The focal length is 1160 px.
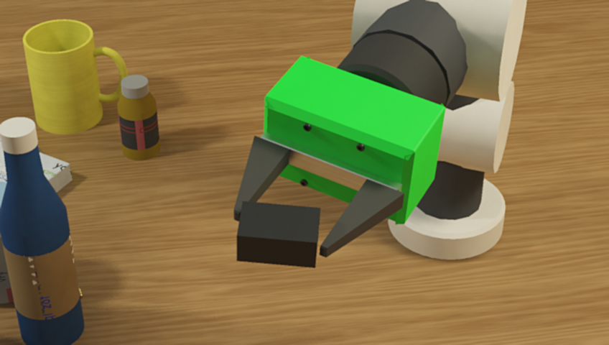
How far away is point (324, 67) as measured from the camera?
69.7 centimetres

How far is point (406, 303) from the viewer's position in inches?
44.58

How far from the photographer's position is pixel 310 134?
66.9cm

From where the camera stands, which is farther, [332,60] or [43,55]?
[332,60]

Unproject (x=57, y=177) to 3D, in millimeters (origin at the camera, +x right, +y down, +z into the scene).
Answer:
(-271, 6, 1271)

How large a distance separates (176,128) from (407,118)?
0.748m

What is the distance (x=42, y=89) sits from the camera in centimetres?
134.1

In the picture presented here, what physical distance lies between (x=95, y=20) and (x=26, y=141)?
662mm

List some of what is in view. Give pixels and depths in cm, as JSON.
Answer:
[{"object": "block", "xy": [278, 234], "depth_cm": 62.0}, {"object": "bottle", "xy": [138, 119], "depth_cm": 129.5}]

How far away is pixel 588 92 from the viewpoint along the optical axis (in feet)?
4.739

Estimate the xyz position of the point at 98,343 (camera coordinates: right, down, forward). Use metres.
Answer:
(-0.194, 0.160, 1.089)

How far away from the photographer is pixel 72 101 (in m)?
1.348

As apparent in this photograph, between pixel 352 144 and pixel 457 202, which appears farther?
pixel 457 202

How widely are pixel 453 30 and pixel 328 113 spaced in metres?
0.119

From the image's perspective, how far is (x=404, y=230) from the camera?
118.6cm

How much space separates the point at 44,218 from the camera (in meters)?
1.000

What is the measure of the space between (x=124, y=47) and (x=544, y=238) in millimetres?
633

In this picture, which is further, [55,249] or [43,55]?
[43,55]
